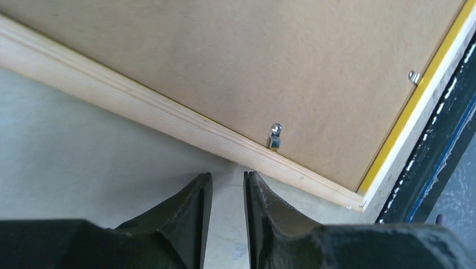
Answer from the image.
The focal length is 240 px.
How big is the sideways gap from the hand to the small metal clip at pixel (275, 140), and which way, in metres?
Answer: right by 0.031
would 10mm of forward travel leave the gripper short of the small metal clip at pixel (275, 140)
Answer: Yep.
